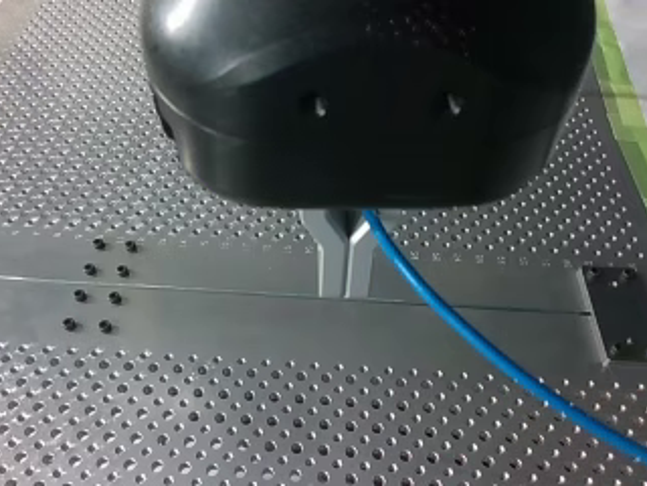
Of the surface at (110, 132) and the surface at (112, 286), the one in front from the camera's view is the surface at (112, 286).
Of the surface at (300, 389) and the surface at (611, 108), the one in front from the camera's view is the surface at (300, 389).
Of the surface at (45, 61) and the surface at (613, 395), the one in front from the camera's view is the surface at (613, 395).
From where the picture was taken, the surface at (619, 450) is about 0.465 m away.
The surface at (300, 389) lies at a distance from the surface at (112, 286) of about 0.197 m.
